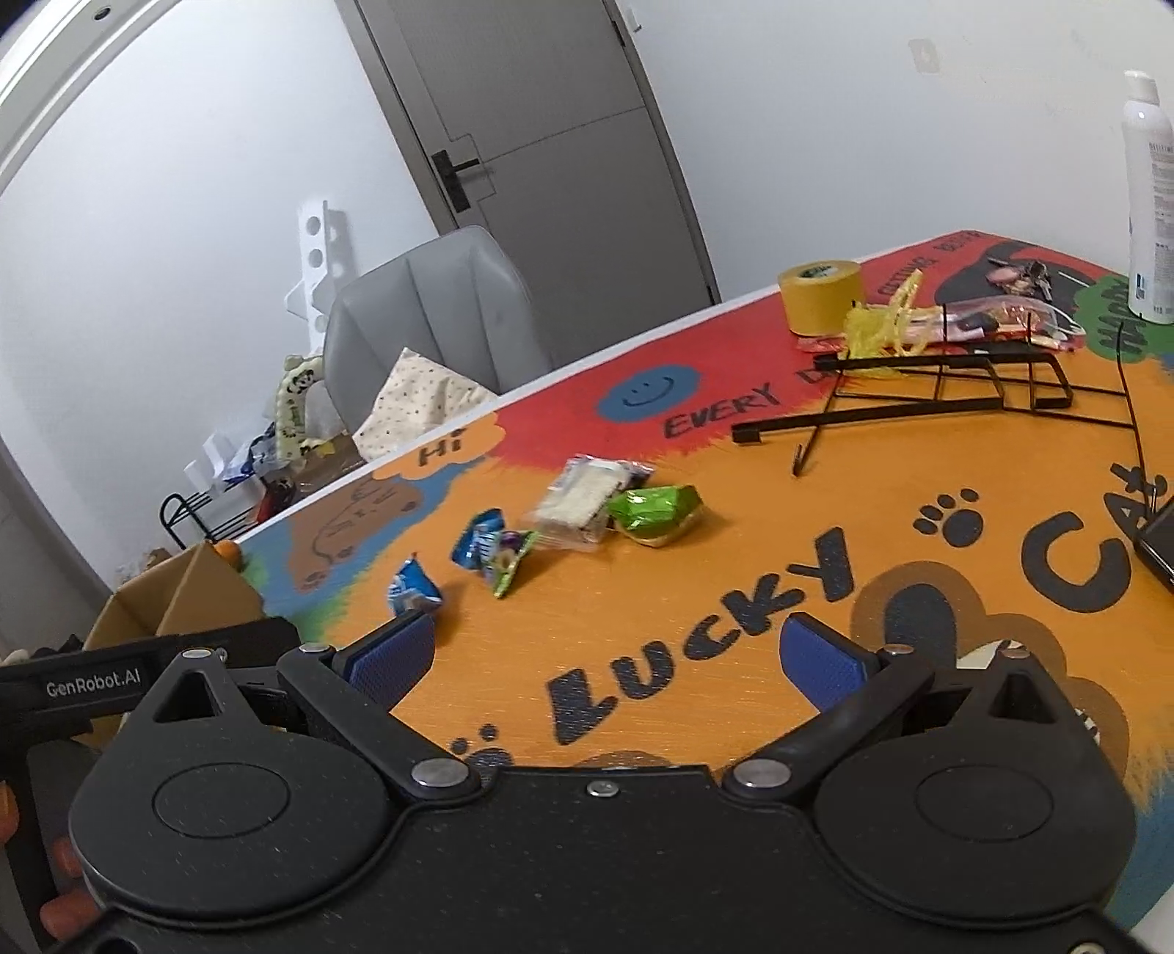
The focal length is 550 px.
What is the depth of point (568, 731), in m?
0.247
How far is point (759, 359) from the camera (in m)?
0.465
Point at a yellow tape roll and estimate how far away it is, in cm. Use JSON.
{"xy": [817, 293], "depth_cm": 43.6}
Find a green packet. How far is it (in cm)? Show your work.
Pixel: (654, 512)
Edges: (611, 520), (701, 513)
Apparent size = sqrt((701 - 611)**2 + (520 - 513)**2) = 90 px
Actual size ~ 5.2 cm
Depth = focal length * actual size / apparent size = 550 * 5.2 / 90 = 31.8 cm
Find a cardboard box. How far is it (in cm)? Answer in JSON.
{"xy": [188, 597], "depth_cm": 30.1}
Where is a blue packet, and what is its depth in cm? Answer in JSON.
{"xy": [415, 585], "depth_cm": 33.5}
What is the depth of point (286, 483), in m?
2.018
